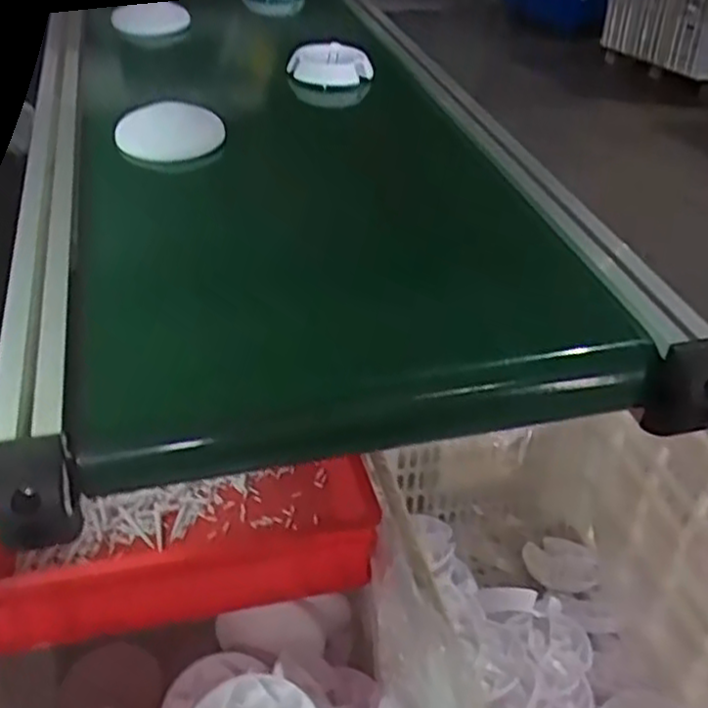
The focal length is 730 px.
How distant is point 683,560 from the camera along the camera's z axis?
0.789 m

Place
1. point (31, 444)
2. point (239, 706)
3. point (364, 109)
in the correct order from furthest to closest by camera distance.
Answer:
point (364, 109)
point (239, 706)
point (31, 444)

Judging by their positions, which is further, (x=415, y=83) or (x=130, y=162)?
(x=415, y=83)

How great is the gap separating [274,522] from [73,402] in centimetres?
31.8

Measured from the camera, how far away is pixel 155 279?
0.831 meters

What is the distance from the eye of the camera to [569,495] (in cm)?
100.0

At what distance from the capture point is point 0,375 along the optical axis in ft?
1.476

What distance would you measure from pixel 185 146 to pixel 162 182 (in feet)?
0.144

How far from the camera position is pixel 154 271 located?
82.7 cm

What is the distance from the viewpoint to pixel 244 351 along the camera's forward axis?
85.8 cm

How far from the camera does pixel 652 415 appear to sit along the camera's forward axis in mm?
539

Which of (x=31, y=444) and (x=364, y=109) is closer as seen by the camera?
(x=31, y=444)

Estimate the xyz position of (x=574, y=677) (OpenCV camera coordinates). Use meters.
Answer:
(0.232, 0.341, 0.775)

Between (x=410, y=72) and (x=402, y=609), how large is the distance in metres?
0.653

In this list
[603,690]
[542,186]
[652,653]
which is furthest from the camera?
[652,653]

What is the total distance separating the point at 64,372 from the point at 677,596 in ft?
2.263

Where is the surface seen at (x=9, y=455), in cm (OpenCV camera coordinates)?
(-19.3, 5.7, 41.2)

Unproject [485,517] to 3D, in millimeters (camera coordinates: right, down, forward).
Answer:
(178, 222, 997)

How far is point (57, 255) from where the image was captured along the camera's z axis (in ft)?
1.813

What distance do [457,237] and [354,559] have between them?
43.1 cm

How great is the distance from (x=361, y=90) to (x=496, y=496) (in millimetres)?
548

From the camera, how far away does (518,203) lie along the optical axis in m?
0.702

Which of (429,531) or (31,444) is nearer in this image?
(31,444)
